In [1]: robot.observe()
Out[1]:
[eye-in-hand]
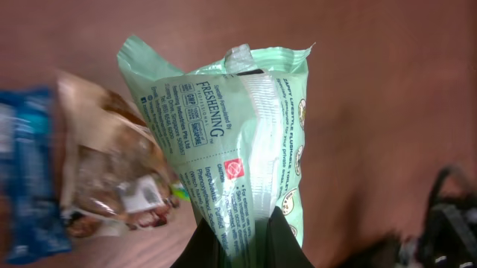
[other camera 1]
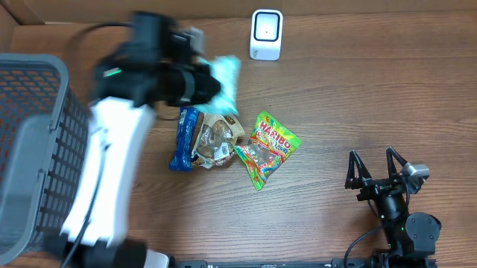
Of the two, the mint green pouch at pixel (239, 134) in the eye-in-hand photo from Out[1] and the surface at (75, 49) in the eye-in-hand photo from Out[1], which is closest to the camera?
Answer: The mint green pouch at pixel (239, 134) in the eye-in-hand photo from Out[1].
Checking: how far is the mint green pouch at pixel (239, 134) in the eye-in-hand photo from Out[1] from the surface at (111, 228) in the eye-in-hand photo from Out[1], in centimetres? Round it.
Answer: 29 cm.
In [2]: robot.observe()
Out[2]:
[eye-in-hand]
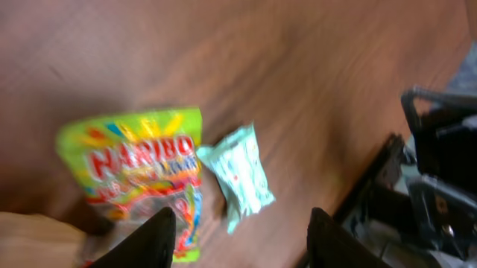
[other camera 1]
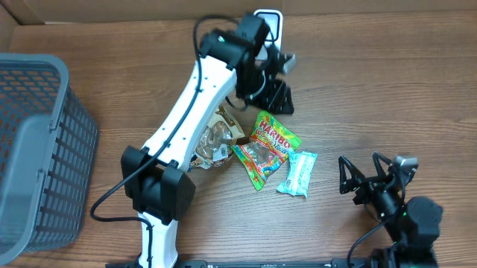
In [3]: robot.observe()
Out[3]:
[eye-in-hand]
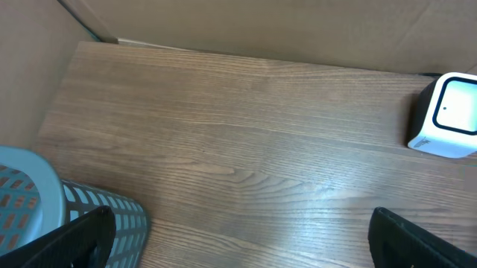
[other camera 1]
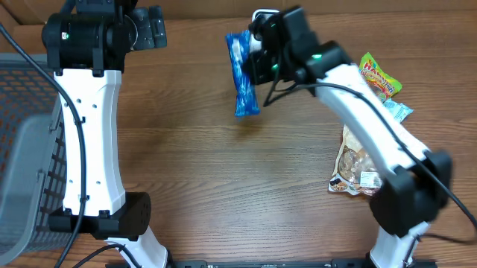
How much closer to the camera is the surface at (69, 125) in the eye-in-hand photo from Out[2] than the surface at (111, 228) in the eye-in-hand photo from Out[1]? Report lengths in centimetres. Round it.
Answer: 7 cm.
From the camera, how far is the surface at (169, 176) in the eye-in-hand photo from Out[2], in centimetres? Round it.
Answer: 25 cm.
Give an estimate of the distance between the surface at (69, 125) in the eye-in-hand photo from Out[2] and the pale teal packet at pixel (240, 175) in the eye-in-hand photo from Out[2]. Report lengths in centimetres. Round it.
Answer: 18 cm.
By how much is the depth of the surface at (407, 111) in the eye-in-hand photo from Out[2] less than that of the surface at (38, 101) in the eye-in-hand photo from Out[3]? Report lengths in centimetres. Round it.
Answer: 33 cm.
